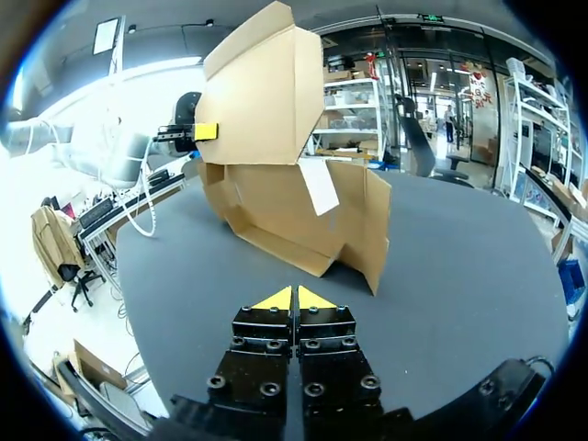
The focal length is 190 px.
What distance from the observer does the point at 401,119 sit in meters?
1.08

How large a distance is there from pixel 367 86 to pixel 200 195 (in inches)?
103.50

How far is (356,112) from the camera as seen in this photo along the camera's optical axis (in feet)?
8.20

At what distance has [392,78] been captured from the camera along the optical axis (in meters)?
1.70

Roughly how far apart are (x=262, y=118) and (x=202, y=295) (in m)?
0.23

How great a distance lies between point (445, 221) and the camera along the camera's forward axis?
11.00 inches

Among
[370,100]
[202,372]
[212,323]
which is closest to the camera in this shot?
[202,372]

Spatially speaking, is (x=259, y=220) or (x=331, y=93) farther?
(x=331, y=93)

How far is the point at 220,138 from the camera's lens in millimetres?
225

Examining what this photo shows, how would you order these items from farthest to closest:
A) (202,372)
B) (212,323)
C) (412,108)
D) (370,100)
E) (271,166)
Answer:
1. (370,100)
2. (412,108)
3. (271,166)
4. (212,323)
5. (202,372)

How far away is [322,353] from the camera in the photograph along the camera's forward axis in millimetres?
63

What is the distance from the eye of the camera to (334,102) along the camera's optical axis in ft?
7.76

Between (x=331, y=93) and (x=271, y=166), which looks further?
(x=331, y=93)

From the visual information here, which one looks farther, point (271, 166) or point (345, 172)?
point (271, 166)

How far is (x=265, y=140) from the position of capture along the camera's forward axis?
0.560 ft

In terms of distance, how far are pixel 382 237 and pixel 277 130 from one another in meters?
0.13

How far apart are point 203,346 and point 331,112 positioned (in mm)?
3033

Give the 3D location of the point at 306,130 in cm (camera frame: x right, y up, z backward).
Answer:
(0.8, 7.2, -14.3)

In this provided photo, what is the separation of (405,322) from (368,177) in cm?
14.7

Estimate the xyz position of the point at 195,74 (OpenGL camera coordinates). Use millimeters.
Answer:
(-1880, 2721, -2469)

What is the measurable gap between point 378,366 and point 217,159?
304 mm

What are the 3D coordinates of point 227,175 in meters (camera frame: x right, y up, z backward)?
(-0.120, 0.080, -0.317)

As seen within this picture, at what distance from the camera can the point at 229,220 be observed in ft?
1.12
